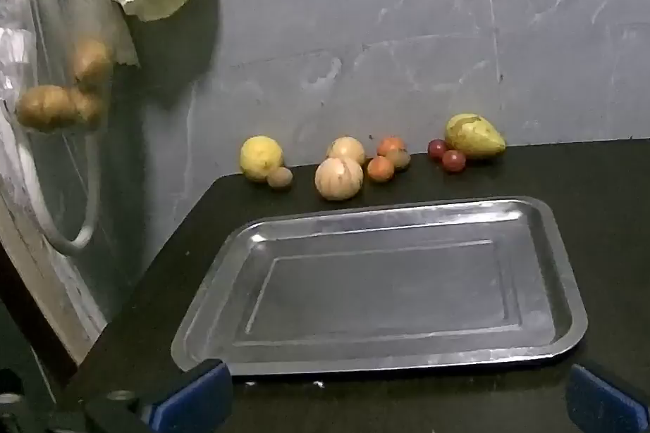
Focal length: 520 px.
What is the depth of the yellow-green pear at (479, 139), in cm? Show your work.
Real span ≈ 6.5 cm
Opposite edges: (447, 122), (502, 151)
Span in pixels = √((502 - 447)² + (151 - 122)²) = 62 px
Depth = focal length × real span / span in pixels = 520 × 6.5 / 62 = 54.5 cm
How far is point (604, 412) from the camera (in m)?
0.103
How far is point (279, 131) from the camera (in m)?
0.623
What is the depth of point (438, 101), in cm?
56.4
